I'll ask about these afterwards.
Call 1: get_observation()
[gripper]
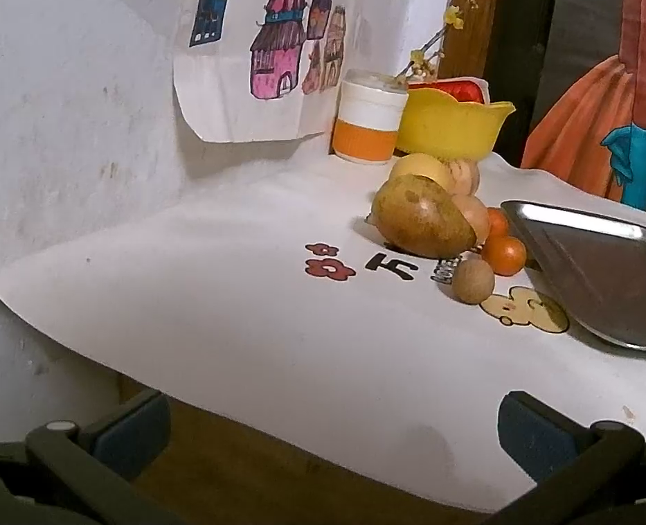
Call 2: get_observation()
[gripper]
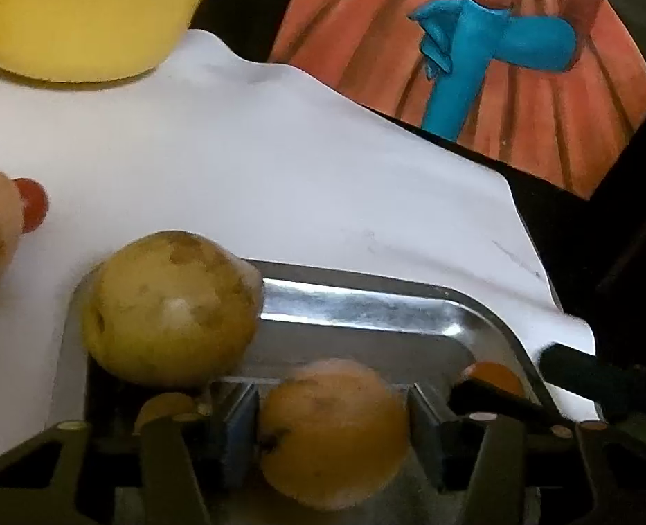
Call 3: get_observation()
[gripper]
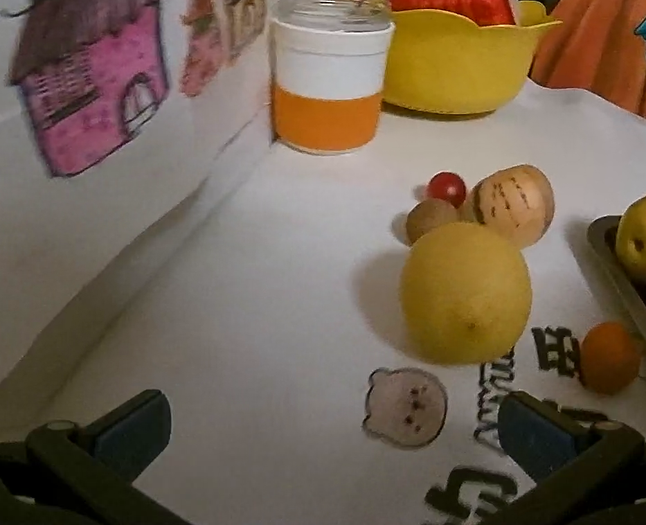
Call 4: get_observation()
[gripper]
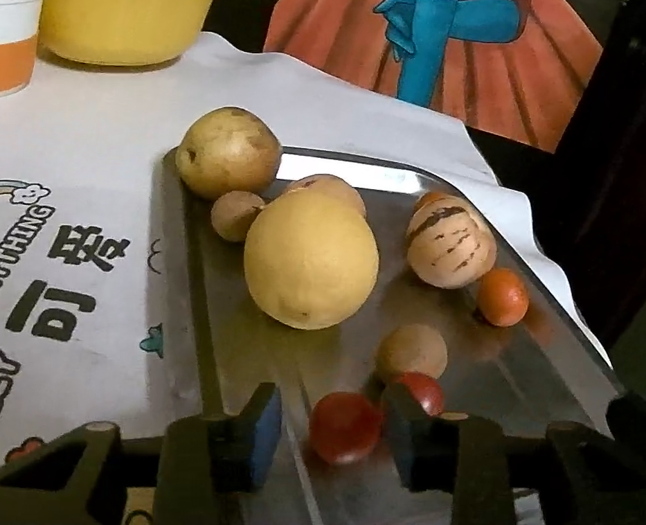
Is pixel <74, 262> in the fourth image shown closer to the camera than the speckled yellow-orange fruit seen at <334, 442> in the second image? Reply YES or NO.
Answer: NO
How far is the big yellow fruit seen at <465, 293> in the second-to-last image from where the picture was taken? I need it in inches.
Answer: about 7.1in
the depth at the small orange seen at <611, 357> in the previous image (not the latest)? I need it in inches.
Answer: about 7.4in
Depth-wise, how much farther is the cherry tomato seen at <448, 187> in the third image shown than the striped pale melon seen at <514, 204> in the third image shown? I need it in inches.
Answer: about 1.9in
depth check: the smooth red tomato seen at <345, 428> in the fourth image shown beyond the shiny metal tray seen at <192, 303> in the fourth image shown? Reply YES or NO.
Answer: NO
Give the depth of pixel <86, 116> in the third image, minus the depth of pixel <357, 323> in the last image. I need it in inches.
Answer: -2.5in
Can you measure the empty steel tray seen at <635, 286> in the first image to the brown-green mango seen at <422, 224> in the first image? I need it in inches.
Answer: about 8.2in
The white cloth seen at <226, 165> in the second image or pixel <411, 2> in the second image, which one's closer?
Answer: the white cloth seen at <226, 165> in the second image
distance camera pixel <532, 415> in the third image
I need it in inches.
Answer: about 4.6in
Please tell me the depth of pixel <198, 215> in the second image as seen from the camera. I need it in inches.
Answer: about 10.2in
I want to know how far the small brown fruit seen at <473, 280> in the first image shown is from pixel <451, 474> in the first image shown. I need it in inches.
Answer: about 5.8in
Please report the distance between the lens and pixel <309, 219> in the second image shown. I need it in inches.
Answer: about 11.5in
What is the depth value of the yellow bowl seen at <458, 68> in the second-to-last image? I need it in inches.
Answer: about 14.7in
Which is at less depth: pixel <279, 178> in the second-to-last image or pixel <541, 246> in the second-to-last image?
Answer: pixel <541, 246> in the second-to-last image
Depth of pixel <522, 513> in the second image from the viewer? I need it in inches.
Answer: about 2.6in
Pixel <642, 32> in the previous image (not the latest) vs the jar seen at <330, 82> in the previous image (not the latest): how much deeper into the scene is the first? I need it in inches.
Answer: about 12.4in
